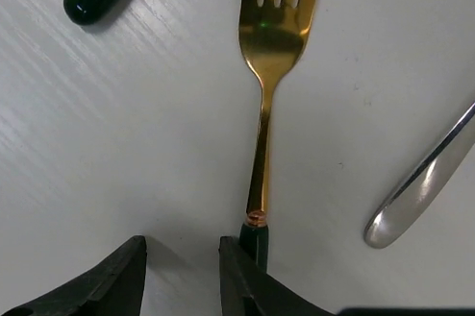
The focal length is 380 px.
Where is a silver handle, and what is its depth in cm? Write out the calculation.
Pixel: (428, 181)
Edge pixels: (425, 157), (449, 179)
Apparent size = √((449 − 425)² + (179 − 157)²) = 33 px
True size ≈ 1.3 cm
Distance = focal length × true size ÷ apparent size = 380 × 1.3 ÷ 33 = 15.0 cm
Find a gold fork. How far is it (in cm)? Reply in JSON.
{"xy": [266, 103], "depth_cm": 13.3}
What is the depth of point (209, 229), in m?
0.15
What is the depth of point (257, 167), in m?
0.14
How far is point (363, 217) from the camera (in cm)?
14.6
